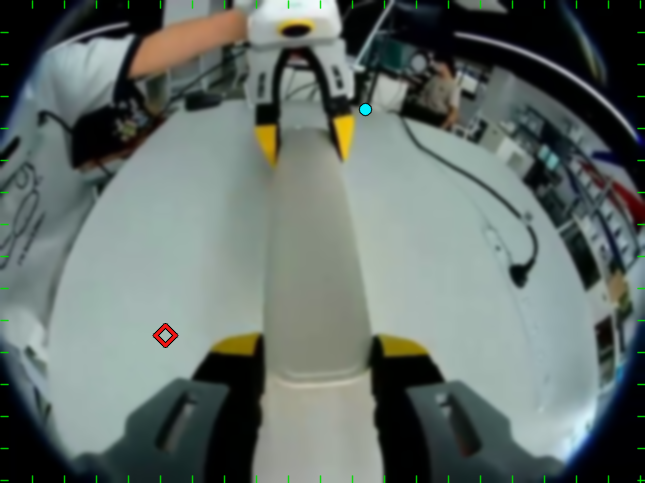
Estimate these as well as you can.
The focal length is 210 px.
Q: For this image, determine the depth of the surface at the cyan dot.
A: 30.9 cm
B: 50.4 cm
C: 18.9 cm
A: B: 50.4 cm
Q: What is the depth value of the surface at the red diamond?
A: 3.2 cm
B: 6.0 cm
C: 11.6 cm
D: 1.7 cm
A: C: 11.6 cm
